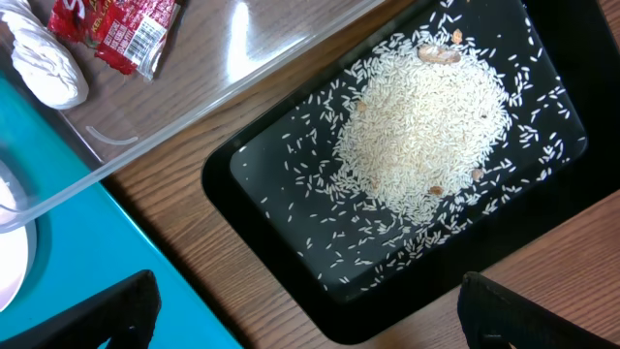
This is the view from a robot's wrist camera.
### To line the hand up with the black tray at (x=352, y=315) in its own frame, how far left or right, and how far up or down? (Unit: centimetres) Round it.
4cm right and 15cm down

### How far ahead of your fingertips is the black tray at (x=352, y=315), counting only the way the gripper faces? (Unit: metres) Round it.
Approximately 0.12m

